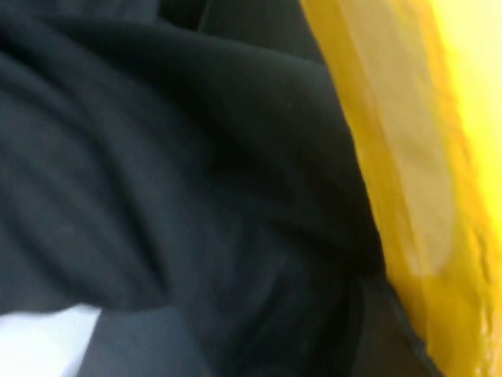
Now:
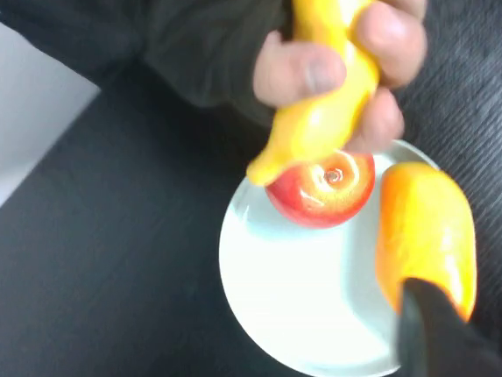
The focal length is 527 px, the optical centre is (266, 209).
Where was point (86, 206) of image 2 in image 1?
[162, 365]
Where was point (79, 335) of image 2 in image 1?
out of view
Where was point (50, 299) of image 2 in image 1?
out of view
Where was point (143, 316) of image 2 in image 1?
out of view
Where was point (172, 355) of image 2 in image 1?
out of view
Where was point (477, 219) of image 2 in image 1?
out of view
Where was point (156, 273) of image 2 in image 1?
out of view
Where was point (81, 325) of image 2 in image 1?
out of view
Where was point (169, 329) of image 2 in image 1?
out of view
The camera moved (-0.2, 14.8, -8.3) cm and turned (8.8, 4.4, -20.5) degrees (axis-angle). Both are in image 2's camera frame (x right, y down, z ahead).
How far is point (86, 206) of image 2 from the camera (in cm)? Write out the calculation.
Same point in image 1: (162, 365)
Lens distortion: small
Corrected for the turn = (162, 365) rotated by (-8.8, -4.4, 20.5) degrees = (46, 402)
Disparity in y = 402 - 206 = 196 px
Pixels from centre = 402 - 209 = 193 px
Depth = (focal length * move down - pixels from centre * move ahead) / disparity = (527 * 14.8 - 193 * (-8.3)) / 196 = (7799.6 - (-1601.9)) / 196 = 9401.5 / 196 = 48.0 cm
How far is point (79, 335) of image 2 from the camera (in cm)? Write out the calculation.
Same point in image 1: out of view, so can't triangulate
Depth by eye ~ 46.8 cm
